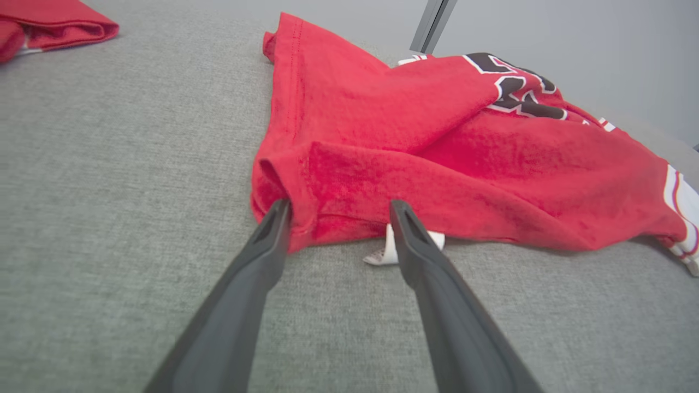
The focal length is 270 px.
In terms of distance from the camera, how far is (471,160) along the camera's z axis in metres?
0.160

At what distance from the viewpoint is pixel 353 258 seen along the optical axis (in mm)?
123

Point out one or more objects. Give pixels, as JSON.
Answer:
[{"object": "small white tag", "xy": [390, 248]}]

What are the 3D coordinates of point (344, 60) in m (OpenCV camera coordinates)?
(-0.004, -0.095, 0.197)

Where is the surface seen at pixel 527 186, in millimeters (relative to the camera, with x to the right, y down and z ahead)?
(105, -1, 156)

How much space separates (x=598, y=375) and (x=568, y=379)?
20 mm

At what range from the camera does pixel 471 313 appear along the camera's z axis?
0.062 metres

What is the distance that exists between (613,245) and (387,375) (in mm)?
179

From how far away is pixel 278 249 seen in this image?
8.3 centimetres

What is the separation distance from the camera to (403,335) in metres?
0.109

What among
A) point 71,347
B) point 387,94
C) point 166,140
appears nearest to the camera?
point 71,347

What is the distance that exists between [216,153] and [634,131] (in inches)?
20.12

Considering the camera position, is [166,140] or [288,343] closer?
[288,343]

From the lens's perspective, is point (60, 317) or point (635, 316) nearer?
point (60, 317)

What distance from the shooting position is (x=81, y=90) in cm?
15.0

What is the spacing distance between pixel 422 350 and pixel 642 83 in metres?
1.014

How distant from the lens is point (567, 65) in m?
0.659

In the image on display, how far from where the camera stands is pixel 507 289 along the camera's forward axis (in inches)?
5.20
